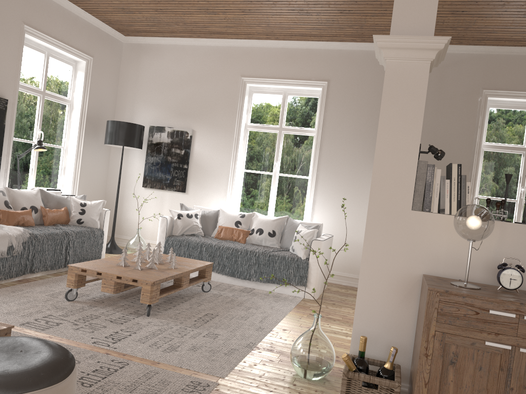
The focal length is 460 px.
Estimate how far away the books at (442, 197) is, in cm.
249.1
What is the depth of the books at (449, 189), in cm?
250.9
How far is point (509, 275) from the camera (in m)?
2.16
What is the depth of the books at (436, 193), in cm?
253.1
